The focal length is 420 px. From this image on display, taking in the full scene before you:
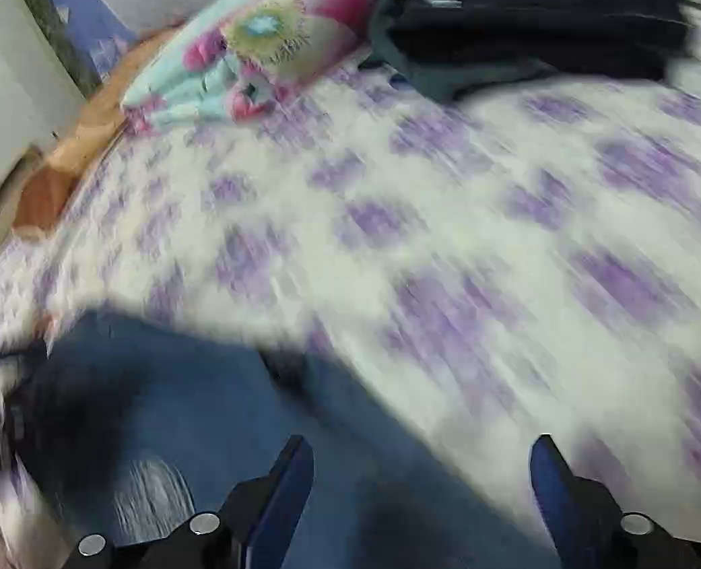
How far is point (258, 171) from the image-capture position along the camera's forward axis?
37.4cm

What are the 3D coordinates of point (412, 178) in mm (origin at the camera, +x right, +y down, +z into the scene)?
(42, -75, 284)

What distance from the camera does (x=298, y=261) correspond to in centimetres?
28.3

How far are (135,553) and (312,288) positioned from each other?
0.671 ft

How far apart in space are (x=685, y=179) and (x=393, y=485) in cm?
24.5

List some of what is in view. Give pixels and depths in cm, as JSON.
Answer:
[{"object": "jeans", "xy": [353, 518], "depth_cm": 16.3}]

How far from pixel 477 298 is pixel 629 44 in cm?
25.9

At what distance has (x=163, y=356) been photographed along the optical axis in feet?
0.82

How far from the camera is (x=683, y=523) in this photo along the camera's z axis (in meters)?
0.10

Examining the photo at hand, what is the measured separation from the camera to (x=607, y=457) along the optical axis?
0.443 ft

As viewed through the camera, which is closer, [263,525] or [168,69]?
[263,525]

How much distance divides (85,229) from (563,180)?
628mm

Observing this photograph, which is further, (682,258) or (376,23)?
(376,23)

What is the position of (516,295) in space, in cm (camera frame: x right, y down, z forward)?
(8.3, 0.5, 19.7)

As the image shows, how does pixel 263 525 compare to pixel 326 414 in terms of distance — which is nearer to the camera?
pixel 263 525

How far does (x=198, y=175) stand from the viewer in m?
0.43

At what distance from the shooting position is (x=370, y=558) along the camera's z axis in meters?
0.15

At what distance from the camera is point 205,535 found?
0.228ft
